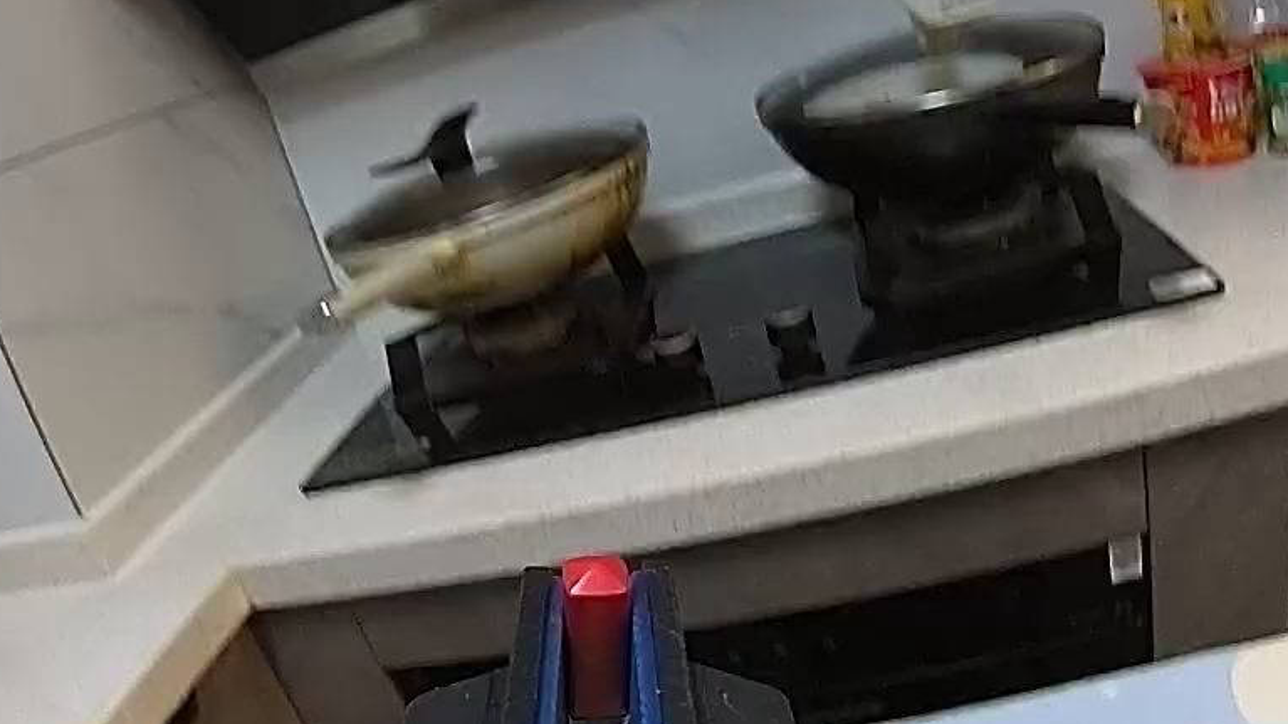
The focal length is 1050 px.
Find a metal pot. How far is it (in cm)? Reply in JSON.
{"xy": [486, 227], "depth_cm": 85.0}
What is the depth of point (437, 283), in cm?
87.0
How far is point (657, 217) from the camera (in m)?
1.205
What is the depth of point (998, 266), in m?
0.815
